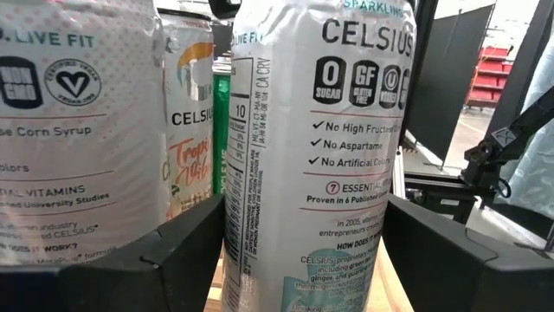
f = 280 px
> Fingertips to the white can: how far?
4.2 cm
